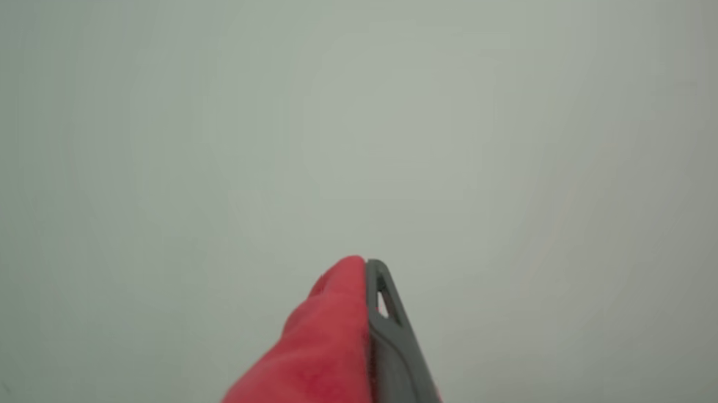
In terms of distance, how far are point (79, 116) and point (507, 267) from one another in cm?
83.6

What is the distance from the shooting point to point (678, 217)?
57.2 centimetres

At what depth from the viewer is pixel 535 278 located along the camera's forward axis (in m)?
0.606

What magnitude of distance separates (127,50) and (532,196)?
0.759 m

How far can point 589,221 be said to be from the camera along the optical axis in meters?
0.592

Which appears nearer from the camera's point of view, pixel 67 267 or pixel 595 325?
pixel 595 325

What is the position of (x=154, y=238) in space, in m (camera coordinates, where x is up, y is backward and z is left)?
(-0.071, -0.680, 0.391)

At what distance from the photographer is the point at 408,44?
618 mm

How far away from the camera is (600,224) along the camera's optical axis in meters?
0.589

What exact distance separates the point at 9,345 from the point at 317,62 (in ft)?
2.901

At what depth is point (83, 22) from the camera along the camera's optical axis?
679mm

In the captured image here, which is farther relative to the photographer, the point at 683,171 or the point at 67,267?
the point at 67,267

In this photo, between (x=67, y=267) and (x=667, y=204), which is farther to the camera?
(x=67, y=267)

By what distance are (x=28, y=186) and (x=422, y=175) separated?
769mm

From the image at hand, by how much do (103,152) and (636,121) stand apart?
3.076ft

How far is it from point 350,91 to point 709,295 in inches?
28.29

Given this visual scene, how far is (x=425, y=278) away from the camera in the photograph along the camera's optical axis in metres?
0.628

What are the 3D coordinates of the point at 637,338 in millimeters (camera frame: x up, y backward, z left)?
(-243, -588, -499)

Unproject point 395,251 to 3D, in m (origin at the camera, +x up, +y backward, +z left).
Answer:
(-0.090, -0.632, -0.064)

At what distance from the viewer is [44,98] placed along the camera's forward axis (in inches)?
27.38

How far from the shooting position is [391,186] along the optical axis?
62.9 centimetres
